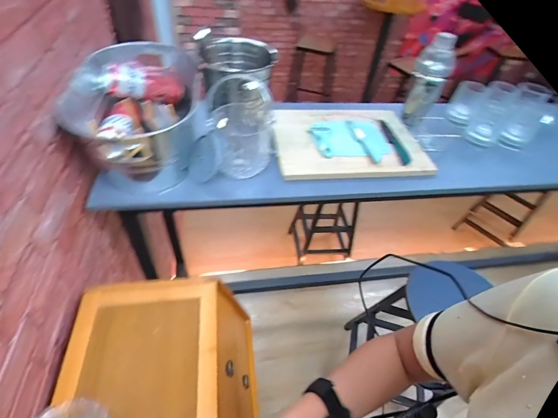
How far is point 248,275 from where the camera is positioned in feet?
5.131

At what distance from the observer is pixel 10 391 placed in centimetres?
37.5

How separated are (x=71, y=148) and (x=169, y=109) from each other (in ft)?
0.728

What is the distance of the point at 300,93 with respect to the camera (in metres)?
2.766

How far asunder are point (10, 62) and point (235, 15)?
206.0 cm

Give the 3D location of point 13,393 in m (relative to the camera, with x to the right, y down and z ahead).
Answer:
(-0.329, 0.229, 0.379)

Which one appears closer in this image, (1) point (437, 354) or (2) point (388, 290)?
(1) point (437, 354)

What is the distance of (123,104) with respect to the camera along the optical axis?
2.092 feet

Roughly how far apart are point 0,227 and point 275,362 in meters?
1.089

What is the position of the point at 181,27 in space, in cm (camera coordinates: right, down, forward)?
(-63.1, -117.5, 198.4)

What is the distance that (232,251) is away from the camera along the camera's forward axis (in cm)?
180.3

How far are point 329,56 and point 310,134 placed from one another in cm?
196.1

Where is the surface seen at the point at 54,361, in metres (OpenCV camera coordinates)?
(-0.344, 0.234, 0.470)

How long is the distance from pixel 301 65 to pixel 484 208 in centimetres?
184.5

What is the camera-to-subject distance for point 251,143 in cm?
64.6

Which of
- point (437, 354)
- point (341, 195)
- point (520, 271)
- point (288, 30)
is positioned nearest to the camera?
point (437, 354)

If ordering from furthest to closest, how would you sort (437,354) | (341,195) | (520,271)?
(520,271), (341,195), (437,354)

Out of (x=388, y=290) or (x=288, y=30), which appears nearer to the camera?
(x=388, y=290)

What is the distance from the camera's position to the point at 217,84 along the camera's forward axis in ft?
2.055

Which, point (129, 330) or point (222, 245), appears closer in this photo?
point (129, 330)

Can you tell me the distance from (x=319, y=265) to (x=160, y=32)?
5.401 feet

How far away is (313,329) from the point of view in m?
1.366

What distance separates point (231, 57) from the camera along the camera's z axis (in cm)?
71.6
